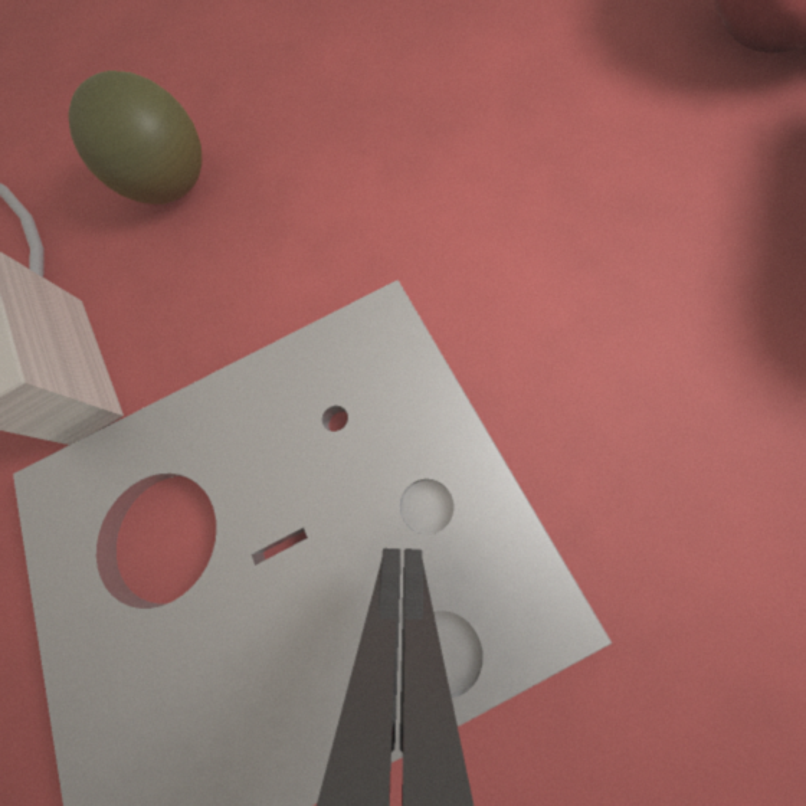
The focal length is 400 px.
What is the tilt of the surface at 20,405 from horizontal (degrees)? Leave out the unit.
90

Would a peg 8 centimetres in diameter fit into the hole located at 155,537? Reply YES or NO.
NO.

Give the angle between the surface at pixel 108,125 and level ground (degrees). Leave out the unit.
39

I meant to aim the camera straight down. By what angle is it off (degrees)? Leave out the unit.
18

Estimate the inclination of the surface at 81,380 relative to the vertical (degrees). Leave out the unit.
0

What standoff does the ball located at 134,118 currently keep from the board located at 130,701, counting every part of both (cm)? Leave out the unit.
10

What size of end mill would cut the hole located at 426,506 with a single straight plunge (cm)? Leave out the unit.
2

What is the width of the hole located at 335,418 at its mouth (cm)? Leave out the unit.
1

